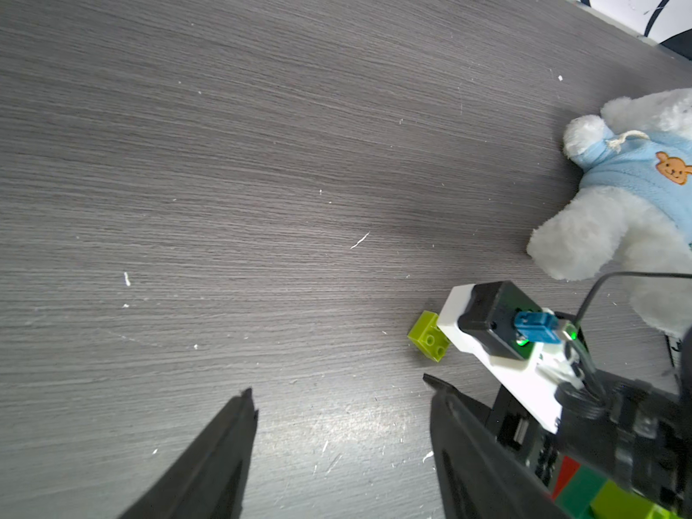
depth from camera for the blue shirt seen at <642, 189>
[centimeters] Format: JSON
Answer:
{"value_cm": 31.3}
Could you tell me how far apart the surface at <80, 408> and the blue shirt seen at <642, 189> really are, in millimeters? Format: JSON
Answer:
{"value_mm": 535}
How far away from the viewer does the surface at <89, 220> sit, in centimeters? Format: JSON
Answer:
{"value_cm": 19.9}
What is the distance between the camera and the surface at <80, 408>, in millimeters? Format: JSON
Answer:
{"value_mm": 196}
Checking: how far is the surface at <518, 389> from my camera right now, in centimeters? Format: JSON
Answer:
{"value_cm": 18.4}
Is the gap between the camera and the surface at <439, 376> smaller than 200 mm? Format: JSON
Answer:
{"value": false}
